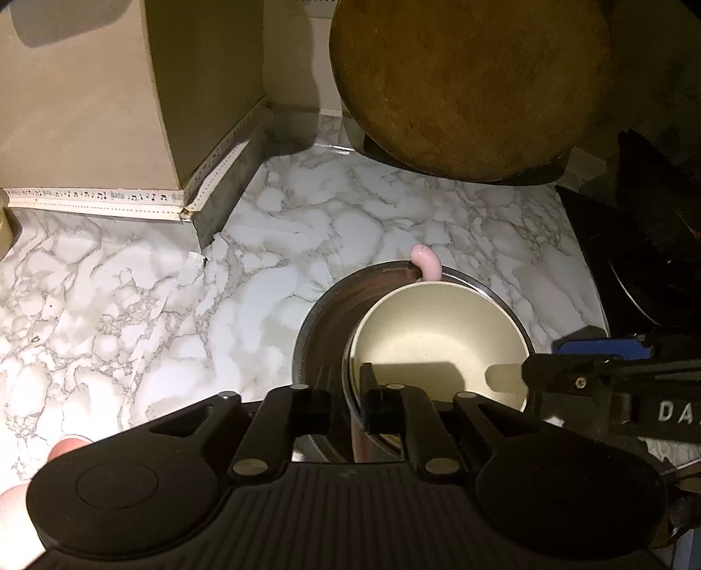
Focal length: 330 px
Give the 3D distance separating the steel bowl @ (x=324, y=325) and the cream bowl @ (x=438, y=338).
7.7 centimetres
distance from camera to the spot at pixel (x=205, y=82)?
25.3 centimetres
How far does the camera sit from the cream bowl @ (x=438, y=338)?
20.6 centimetres
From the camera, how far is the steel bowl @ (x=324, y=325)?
22.3 centimetres
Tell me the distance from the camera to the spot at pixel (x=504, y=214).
42.1 centimetres
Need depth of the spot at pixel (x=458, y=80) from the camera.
31.5 centimetres
